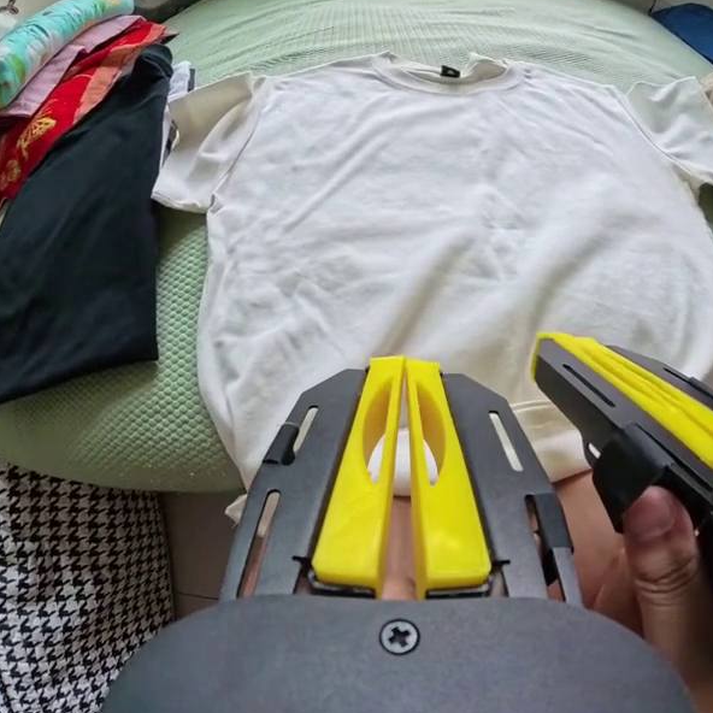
Estimate the distance between the camera and point (255, 445). (in centimetres) Answer in JSON.
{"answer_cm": 22.9}
Estimate how far from the lens point (143, 333) is. (in centimetres) Answer in JSON.
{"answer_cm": 24.7}
How far back from the lens is point (245, 294) (centimetres)? Answer in JSON.
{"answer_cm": 25.8}
